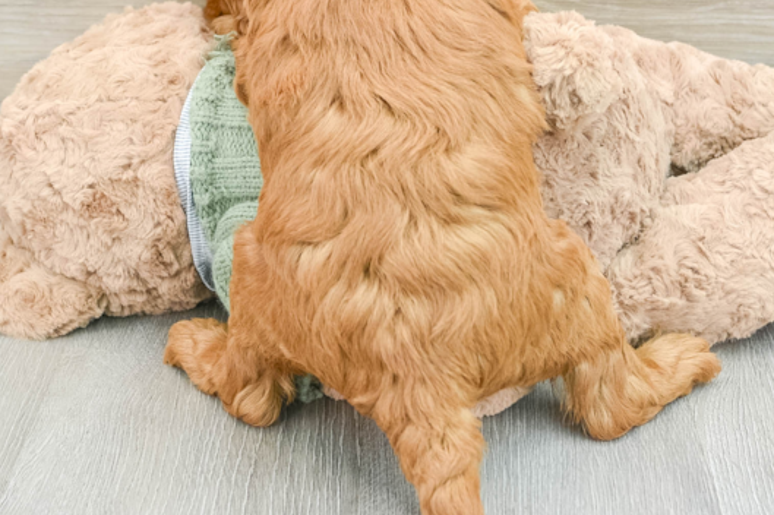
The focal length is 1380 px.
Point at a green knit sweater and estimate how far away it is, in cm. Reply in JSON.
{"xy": [226, 173], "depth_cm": 57.5}
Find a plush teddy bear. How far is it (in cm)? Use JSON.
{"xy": [607, 164], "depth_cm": 56.7}
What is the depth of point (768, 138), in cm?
62.4
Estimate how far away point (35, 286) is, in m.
0.61
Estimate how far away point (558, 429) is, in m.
0.55
